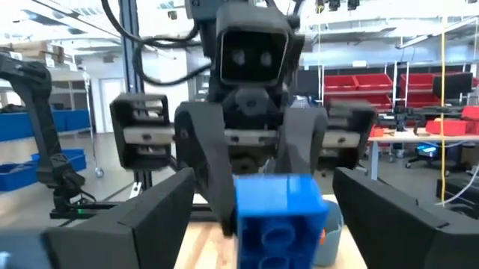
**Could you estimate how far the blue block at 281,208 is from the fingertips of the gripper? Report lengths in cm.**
2.5 centimeters

